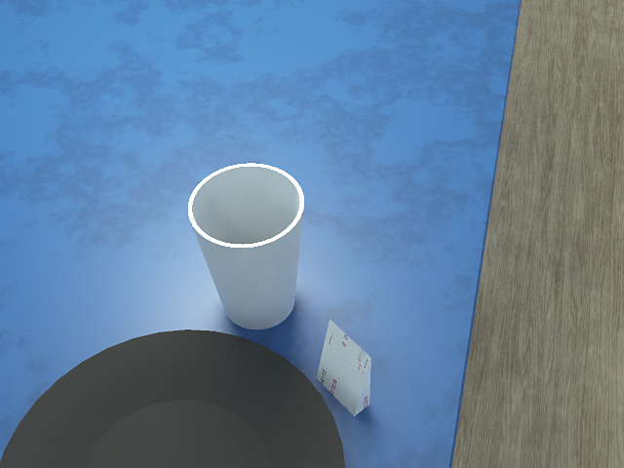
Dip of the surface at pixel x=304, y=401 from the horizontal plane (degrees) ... 22
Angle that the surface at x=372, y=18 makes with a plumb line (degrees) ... 90
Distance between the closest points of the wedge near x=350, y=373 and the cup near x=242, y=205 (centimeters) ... 5.1
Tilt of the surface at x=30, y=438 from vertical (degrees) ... 68
